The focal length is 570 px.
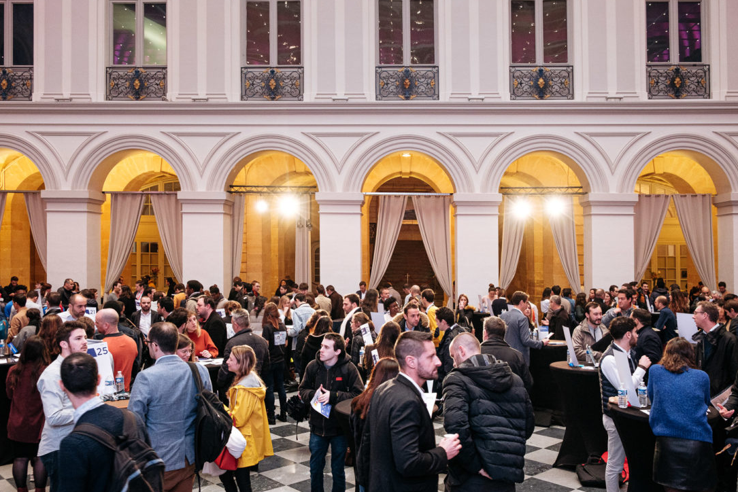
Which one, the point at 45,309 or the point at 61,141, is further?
the point at 61,141

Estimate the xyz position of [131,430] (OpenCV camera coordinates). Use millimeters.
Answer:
(-1076, 837, 2553)

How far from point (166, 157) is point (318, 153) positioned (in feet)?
10.5

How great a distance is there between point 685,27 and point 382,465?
1300cm

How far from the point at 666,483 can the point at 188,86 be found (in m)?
11.0

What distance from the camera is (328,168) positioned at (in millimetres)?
11857

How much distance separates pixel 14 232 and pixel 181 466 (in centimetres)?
1405

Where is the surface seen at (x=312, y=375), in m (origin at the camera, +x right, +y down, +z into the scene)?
(-0.45, 1.03, 4.51)

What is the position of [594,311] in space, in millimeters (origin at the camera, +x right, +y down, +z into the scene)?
(2426, 708, 6206)

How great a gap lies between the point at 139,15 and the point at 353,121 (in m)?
5.19

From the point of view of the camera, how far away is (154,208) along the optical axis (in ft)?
39.8

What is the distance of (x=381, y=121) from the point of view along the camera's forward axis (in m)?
11.9

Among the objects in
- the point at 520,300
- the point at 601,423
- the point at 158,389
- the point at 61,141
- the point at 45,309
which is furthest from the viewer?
the point at 61,141

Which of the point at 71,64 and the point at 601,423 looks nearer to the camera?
the point at 601,423

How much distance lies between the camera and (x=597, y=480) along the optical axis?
508 centimetres

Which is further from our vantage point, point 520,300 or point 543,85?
point 543,85

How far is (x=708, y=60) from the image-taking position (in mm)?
12182

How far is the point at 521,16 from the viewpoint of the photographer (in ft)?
40.5

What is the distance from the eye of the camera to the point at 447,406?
9.89 ft

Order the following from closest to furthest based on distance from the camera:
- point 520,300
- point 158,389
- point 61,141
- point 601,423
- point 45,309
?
point 158,389
point 601,423
point 520,300
point 45,309
point 61,141

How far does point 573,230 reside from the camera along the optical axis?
491 inches

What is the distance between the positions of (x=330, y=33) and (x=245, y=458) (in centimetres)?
994

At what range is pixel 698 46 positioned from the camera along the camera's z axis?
12303mm
